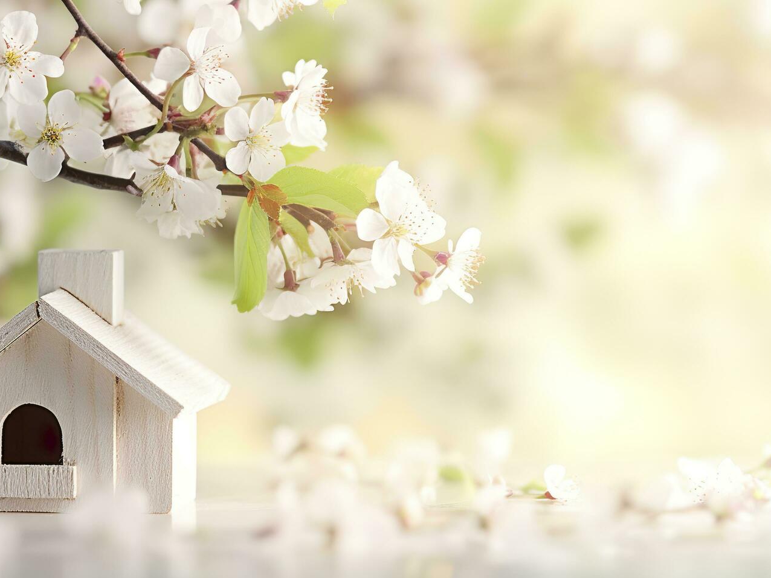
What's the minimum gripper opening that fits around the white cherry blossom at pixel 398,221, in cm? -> 3.2
